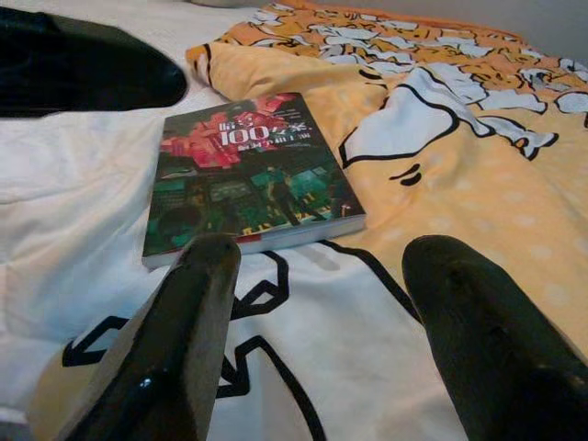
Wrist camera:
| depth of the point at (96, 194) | 27 centimeters |
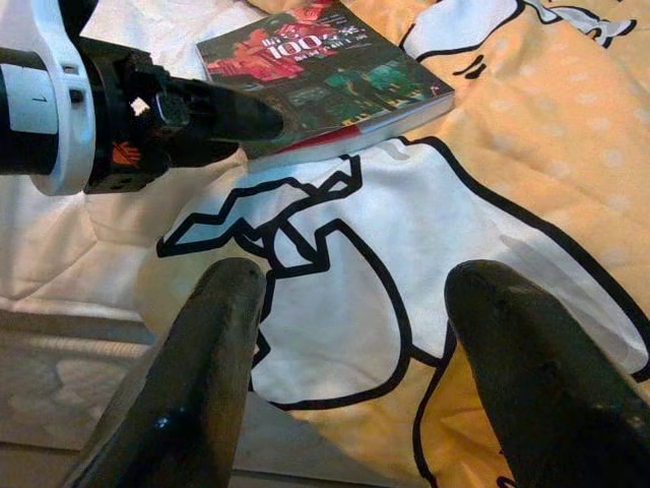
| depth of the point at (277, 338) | 24 centimeters |
